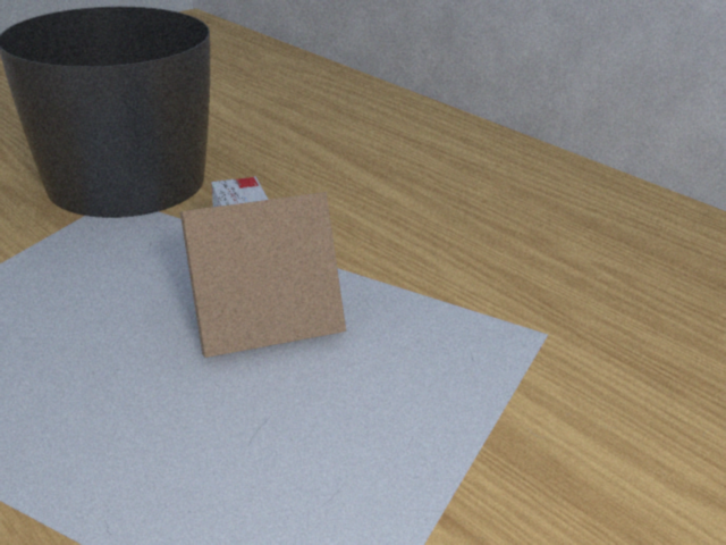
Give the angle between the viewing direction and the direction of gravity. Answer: 58°.
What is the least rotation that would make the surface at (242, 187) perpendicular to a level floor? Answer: 90°.
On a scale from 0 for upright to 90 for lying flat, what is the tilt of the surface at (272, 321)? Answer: 30°.
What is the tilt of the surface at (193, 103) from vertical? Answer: 6°.
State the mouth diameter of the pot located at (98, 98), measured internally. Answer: 8.5 inches.
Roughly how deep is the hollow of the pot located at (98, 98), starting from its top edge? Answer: 6.7 inches.
